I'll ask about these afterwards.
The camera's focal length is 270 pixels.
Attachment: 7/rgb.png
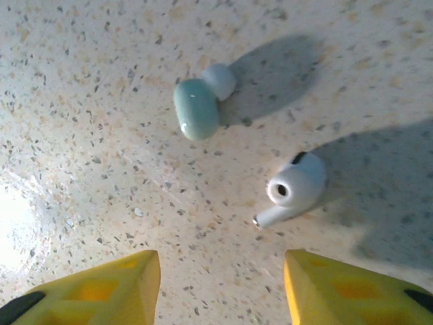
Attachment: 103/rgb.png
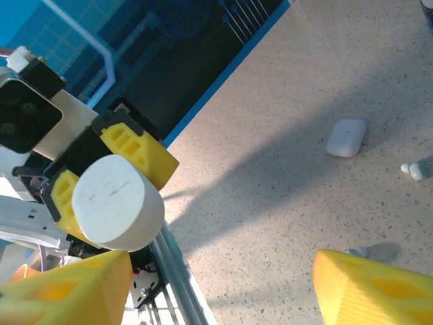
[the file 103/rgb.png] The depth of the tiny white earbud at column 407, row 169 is 29.7 centimetres.
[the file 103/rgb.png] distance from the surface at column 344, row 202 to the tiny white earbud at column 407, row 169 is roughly 7.9 centimetres
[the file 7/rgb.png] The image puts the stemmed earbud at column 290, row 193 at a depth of 8.8 centimetres.
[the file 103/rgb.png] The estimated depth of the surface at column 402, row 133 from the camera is 33.2 centimetres.
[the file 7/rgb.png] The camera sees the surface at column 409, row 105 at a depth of 8.1 centimetres.
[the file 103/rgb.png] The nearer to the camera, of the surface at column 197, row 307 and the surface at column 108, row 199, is the surface at column 108, row 199.
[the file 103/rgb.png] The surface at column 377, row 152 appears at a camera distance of 33.9 centimetres.
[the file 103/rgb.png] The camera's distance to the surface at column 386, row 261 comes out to 27.0 centimetres.
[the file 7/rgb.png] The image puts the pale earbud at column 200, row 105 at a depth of 8.7 centimetres.
